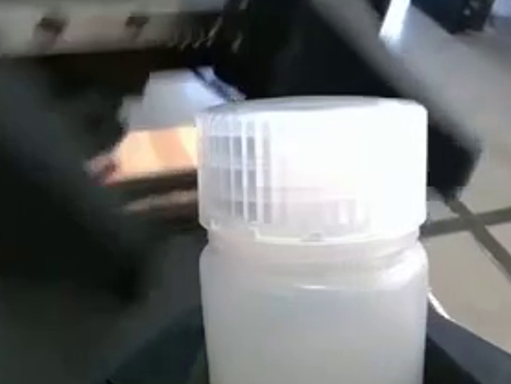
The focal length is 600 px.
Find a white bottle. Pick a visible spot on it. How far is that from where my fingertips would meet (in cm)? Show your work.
Where the fingertips would meet: at (320, 338), depth ≈ 10.9 cm
White bottle: at (312, 322), depth ≈ 8.0 cm
Forward = object depth − fingertip depth = 8.0 − 10.9 = -2.9 cm
Right of the fingertips ≈ -0.4 cm
Down from the fingertips ≈ -0.7 cm
Straight-line distance = √(forward² + right² + down²) = √((-2.9)² + (-0.4)² + (-0.7)²) = 3.0 cm
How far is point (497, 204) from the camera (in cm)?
208.3
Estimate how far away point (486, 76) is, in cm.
279.0
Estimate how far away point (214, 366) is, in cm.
8.9
